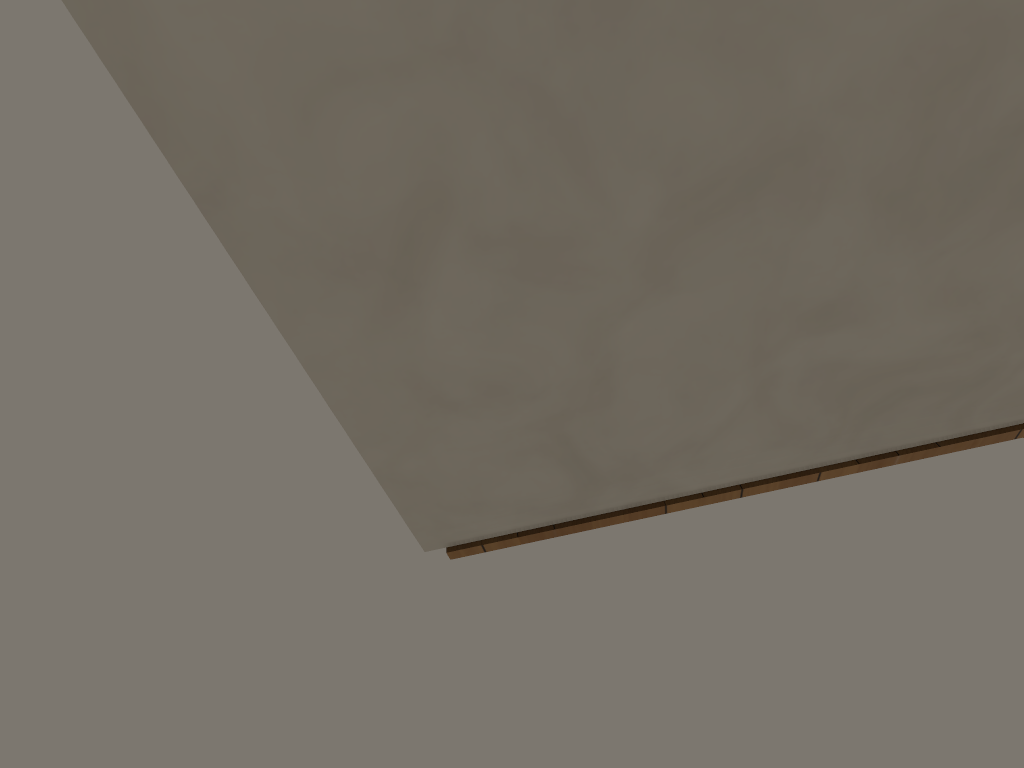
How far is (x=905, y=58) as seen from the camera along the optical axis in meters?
0.890

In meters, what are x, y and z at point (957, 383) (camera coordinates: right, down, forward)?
(1.318, -0.001, 1.478)

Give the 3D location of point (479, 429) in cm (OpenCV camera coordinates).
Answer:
(-9.1, 12.7, 139.7)

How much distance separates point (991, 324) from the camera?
1336mm

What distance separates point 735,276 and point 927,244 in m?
0.447

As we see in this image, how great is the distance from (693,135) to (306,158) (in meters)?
0.714

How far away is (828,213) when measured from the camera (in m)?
1.073

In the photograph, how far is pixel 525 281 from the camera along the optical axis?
110.5cm

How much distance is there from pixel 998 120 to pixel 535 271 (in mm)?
949

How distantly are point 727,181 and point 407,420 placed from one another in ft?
3.082

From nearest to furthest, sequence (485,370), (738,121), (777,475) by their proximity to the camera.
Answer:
(738,121) < (485,370) < (777,475)

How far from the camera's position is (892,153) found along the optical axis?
100.1cm

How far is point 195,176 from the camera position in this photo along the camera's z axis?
2.941 feet

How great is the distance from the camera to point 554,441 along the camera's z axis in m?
1.462

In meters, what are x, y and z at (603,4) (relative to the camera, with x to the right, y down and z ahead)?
(0.145, -0.603, 0.794)

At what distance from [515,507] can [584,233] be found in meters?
0.958

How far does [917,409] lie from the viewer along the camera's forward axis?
5.047 ft

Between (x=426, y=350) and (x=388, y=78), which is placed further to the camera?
(x=426, y=350)

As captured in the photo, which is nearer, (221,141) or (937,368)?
(221,141)

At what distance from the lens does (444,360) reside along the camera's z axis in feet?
4.021

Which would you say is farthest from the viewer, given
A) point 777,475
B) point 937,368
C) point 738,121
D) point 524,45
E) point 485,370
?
point 777,475

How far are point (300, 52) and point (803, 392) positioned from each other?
1.446 m

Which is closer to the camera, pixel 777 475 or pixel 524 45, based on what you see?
pixel 524 45
